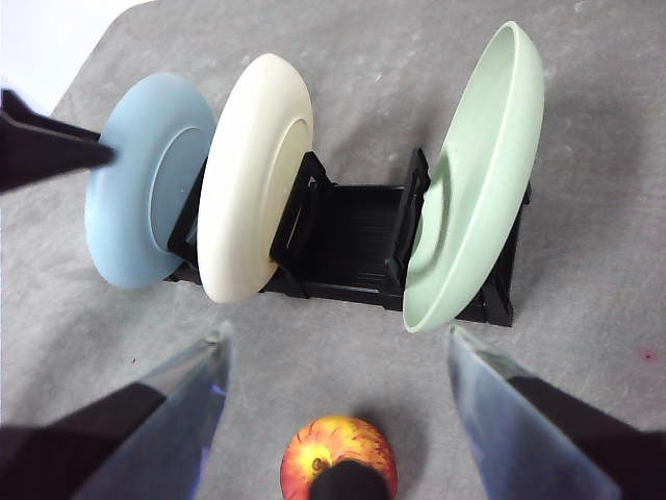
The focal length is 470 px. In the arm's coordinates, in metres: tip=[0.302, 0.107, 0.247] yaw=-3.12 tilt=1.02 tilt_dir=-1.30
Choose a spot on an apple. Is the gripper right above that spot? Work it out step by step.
Apple: pixel (331, 440)
Going straight down, the gripper lands at: (470, 474)
Error right in the image ≈ -0.074 m
Error up in the image ≈ 0.015 m
Image right, in the arm's axes = (cos(yaw), sin(yaw)) = (cos(-3.12), sin(-3.12)) = (-1.000, -0.022)
Image up, in the arm's axes = (-sin(yaw), cos(yaw)) = (0.022, -1.000)
Move = error right * image right + error up * image up = -0.074 * (-1.000, -0.022) + 0.015 * (0.022, -1.000) = (0.074, -0.013) m
Target = tip + move = (0.302, 0.107) + (0.074, -0.013) = (0.376, 0.094) m
Length of the move = sqrt(0.074^2 + (-0.013)^2) = 0.075 m
Lined up (within 0.02 m)? 0.075 >= 0.02, so no
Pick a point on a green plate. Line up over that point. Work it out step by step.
Green plate: pixel (510, 83)
Going straight down, the gripper lands at: (470, 474)
Error right in the image ≈ 0.068 m
Error up in the image ≈ 0.132 m
Image right, in the arm's axes = (cos(yaw), sin(yaw)) = (cos(-3.12), sin(-3.12)) = (-1.000, -0.022)
Image up, in the arm's axes = (-sin(yaw), cos(yaw)) = (0.022, -1.000)
Move = error right * image right + error up * image up = 0.068 * (-1.000, -0.022) + 0.132 * (0.022, -1.000) = (-0.065, -0.133) m
Target = tip + move = (0.302, 0.107) + (-0.065, -0.133) = (0.237, -0.026) m
Length of the move = sqrt((-0.065)^2 + (-0.133)^2) = 0.148 m
Already lined up (within 0.02 m)? 0.148 >= 0.02, so no
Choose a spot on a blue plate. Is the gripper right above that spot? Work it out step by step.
Blue plate: pixel (160, 127)
Going straight down, the gripper lands at: (470, 474)
Error right in the image ≈ -0.181 m
Error up in the image ≈ 0.235 m
Image right, in the arm's axes = (cos(yaw), sin(yaw)) = (cos(-3.12), sin(-3.12)) = (-1.000, -0.022)
Image up, in the arm's axes = (-sin(yaw), cos(yaw)) = (0.022, -1.000)
Move = error right * image right + error up * image up = -0.181 * (-1.000, -0.022) + 0.235 * (0.022, -1.000) = (0.186, -0.231) m
Target = tip + move = (0.302, 0.107) + (0.186, -0.231) = (0.488, -0.124) m
Length of the move = sqrt(0.186^2 + (-0.231)^2) = 0.297 m
Lined up (within 0.02 m)? 0.297 >= 0.02, so no
